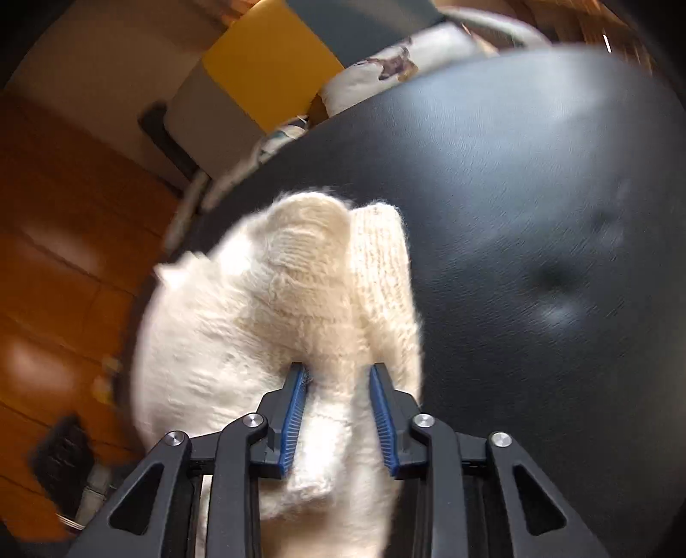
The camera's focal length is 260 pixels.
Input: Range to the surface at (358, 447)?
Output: 98 mm
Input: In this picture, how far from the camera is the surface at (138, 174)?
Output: 1105 mm
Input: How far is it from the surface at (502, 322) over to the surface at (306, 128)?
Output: 886 mm
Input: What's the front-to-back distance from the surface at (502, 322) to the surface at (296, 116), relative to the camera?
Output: 643 mm
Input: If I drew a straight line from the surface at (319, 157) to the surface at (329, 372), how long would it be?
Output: 288 mm
